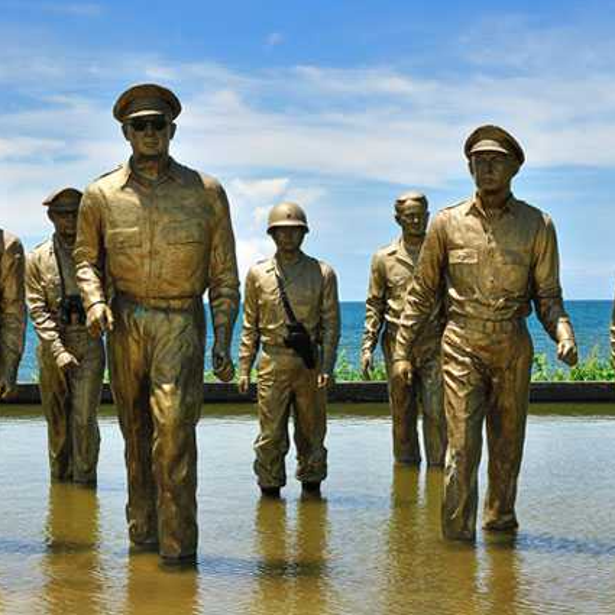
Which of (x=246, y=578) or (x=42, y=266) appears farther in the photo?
(x=42, y=266)

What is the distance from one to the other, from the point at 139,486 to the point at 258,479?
2.59 metres

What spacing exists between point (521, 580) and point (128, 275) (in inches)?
108

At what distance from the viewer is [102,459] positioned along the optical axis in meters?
14.8

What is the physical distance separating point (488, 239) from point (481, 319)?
0.48m

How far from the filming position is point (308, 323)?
495 inches

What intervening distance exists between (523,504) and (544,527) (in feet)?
3.28

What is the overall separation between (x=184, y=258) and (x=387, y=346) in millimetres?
5811

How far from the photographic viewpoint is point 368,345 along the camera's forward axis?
14587 mm

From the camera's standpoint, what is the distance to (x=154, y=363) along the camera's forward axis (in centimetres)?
947

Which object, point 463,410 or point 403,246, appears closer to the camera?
point 463,410

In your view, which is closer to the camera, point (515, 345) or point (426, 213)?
point (515, 345)

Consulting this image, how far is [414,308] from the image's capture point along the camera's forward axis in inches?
415

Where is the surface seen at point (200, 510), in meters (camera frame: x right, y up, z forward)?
(-0.74, -1.40, 11.61)

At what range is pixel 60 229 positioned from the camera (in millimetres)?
13294

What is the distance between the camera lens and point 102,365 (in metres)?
13.4

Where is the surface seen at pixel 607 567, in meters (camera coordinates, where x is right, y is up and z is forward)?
(1.65, -1.43, 9.27)

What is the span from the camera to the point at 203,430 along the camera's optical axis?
669 inches

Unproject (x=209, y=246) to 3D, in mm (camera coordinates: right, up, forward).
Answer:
(-560, 346, 9559)

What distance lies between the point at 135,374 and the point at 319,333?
3.23m

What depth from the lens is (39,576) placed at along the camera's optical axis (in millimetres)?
9055
